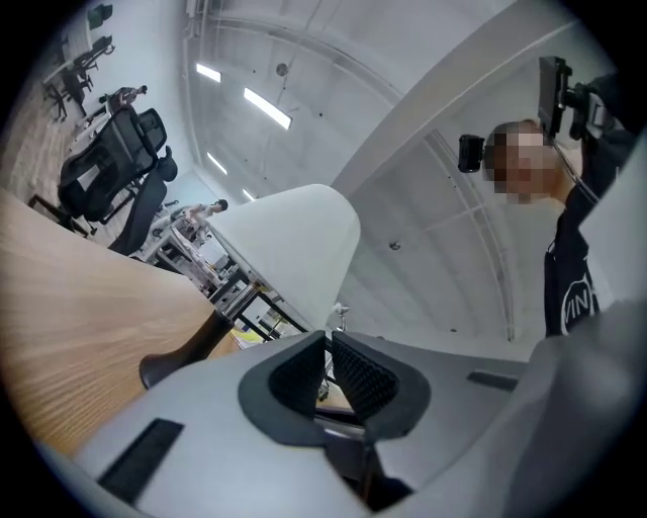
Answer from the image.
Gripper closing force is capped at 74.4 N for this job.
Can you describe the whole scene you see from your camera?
I'm looking through a wide, fisheye view of a bright indoor workspace with a high pale ceiling, a wooden surface on the left and a large white rounded object in the middle. Black office chairs stand at the upper left, and a person in dark clothing with a pixelated face is on the right. My grey gripper with dark textured pads fills the bottom of the view.

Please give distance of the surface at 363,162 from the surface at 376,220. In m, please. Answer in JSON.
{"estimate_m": 2.25}

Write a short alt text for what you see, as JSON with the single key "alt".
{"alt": "Fisheye view over a grey gripper of a bright workspace with a white rounded object, office chairs and a person"}

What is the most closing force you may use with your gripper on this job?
I may use at most 74.4 N of closing force.

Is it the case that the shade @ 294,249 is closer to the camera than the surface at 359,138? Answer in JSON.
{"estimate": true}

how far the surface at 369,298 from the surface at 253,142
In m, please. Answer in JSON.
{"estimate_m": 6.81}

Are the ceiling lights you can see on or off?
The ceiling lights are on.

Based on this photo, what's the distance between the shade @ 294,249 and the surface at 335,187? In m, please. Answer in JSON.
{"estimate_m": 1.55}

